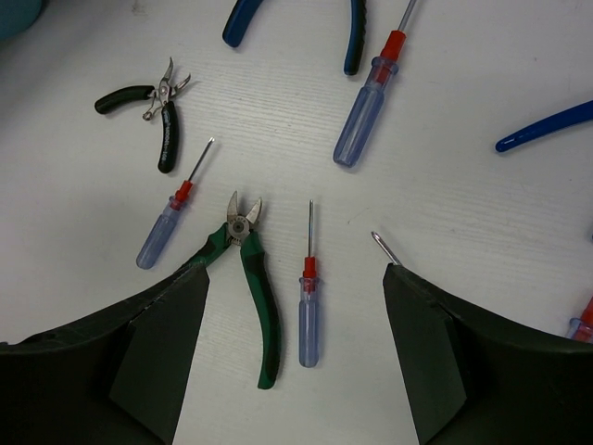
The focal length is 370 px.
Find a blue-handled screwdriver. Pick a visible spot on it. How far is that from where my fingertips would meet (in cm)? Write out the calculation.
Where the fingertips would meet: pixel (293, 272), depth ~ 14.9 cm
Blue-handled screwdriver: pixel (163, 227), depth ~ 30.8 cm
Ahead = object depth - fingertip depth = 30.8 - 14.9 = 15.9 cm
Right of the fingertips ~ -11.0 cm
Down from the fingertips ~ -1.5 cm
Straight-line distance = sqrt(ahead**2 + right**2 + down**2) = sqrt(15.9**2 + (-11.0)**2 + (-1.5)**2) = 19.4 cm
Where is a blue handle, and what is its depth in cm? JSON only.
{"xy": [581, 113], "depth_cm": 22.9}
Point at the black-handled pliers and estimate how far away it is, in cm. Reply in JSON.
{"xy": [128, 95], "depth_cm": 31.8}
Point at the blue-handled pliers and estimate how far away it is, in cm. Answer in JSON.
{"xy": [233, 36], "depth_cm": 29.3}
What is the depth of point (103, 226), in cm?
33.4
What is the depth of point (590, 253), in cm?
23.8
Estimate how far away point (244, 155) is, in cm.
30.0
